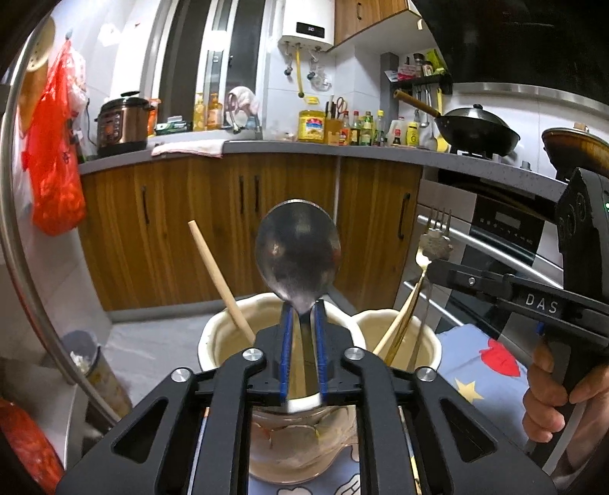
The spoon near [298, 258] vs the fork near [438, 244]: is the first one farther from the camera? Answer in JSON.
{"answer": false}
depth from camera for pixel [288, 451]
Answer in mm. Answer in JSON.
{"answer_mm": 88}
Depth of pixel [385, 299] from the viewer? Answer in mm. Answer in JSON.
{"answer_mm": 827}
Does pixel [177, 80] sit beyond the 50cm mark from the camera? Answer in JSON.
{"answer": true}
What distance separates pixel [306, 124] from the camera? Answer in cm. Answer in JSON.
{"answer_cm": 124.0}
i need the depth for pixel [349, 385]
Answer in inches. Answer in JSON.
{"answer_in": 2.6}
